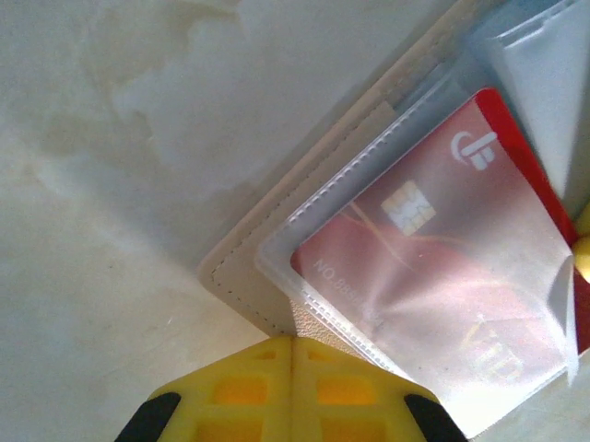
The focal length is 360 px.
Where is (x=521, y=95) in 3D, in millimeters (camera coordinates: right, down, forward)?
(52, -29, 81)

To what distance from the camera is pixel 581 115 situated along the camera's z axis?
3.25 inches

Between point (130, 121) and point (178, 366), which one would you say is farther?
point (178, 366)

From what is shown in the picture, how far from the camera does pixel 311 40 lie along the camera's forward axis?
0.074 metres

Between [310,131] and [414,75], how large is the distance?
2.6cm

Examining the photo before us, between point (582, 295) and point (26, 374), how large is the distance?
0.475 feet

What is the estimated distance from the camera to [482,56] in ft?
0.257

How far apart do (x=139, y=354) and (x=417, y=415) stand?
67 millimetres

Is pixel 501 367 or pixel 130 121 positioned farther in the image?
pixel 501 367

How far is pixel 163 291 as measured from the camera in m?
0.086

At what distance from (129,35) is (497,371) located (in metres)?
0.127

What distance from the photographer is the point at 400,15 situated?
7.5 cm

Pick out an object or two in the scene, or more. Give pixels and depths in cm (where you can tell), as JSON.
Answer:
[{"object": "clear sleeve", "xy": [369, 173]}, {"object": "card holder", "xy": [241, 276], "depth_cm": 8.8}, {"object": "red card", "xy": [415, 258], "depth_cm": 8.9}]

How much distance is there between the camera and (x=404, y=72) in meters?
0.079

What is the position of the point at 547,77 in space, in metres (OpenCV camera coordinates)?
(0.057, -0.032, 0.079)

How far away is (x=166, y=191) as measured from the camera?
0.079 metres

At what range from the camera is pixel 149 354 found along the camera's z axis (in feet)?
0.299
